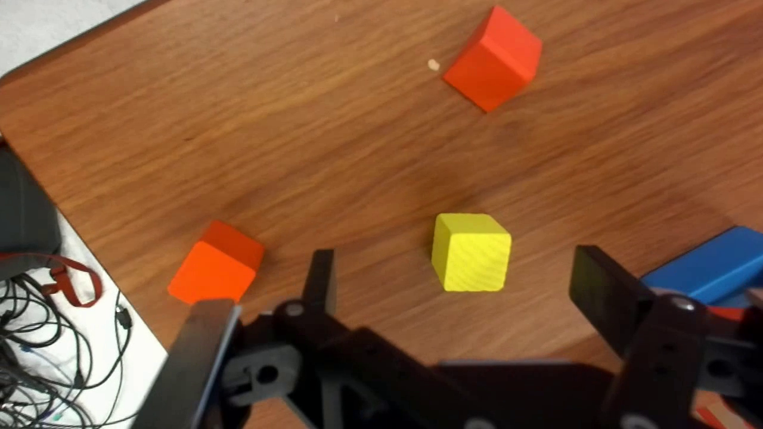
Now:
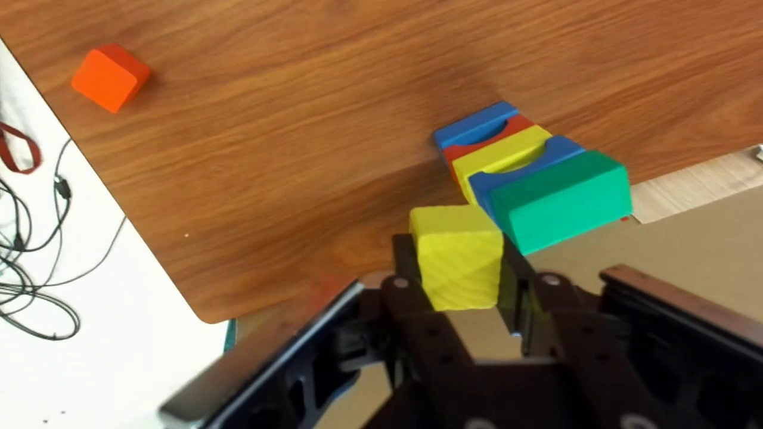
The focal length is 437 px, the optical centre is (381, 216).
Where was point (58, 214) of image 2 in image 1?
[119, 346]
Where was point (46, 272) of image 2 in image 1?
[106, 410]
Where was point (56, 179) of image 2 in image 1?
[117, 308]
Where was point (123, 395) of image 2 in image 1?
out of view
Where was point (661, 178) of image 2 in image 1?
out of view
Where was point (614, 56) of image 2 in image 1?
out of view
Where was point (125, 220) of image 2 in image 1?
hidden
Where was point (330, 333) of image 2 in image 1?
on the gripper
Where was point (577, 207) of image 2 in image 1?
out of view
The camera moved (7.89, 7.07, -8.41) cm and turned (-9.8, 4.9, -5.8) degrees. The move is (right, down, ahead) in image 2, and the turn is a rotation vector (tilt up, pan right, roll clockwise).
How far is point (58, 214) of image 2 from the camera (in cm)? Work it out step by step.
In image 1: (119, 346)
Lens distortion: small
Without the rotation = (119, 346) rotated by (9.8, -4.9, 5.8) degrees = (66, 244)
Parallax in y = 244 - 214 = 30 px
Pixels from centre = 244 - 216 = 28 px
Depth = (focal length * move down - pixels from centre * move ahead) / parallax = (437 * 7.07 - 28 * (-8.41)) / 30 = (3089.59 - (-235.48)) / 30 = 3325.07 / 30 = 110.8 cm
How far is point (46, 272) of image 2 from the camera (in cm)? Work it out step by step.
In image 1: (106, 410)
Lens distortion: small
Without the rotation = (106, 410) rotated by (9.8, -4.9, 5.8) degrees = (53, 305)
Parallax in y = 305 - 272 = 33 px
Pixels from centre = 305 - 216 = 89 px
Depth = (focal length * move down - pixels from centre * move ahead) / parallax = (437 * 7.07 - 89 * (-8.41)) / 33 = (3089.59 - (-748.49)) / 33 = 3838.08 / 33 = 116.3 cm
